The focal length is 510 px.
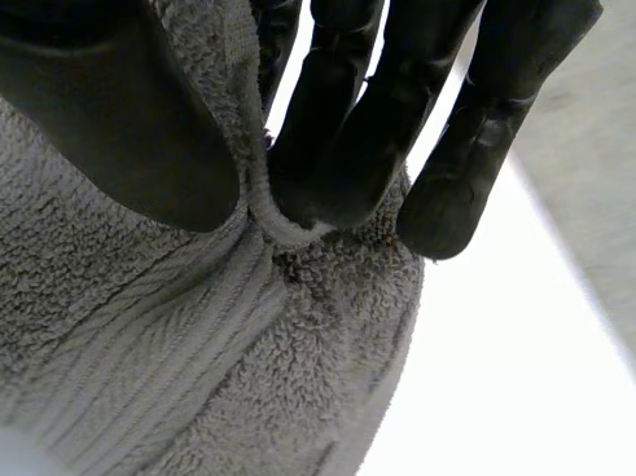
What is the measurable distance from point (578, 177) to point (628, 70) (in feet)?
0.378

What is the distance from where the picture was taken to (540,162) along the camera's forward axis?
24.04 inches

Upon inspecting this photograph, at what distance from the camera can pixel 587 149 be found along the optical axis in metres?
0.579

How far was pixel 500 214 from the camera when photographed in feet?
1.839

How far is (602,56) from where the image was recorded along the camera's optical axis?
0.552 m

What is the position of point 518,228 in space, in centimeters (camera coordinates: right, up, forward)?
(21.6, 1.0, 57.1)

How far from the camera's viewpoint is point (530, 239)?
575 mm

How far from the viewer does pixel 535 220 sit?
0.603 meters

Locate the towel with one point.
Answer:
(153, 366)

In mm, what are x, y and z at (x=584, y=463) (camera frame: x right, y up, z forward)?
(237, -202, 463)

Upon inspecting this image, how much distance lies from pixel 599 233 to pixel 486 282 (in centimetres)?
18.8

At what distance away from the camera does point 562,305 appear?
1.831ft

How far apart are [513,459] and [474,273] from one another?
163 millimetres

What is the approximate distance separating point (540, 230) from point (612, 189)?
0.081 meters

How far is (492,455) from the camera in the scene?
0.394 metres

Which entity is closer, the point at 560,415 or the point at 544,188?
the point at 560,415
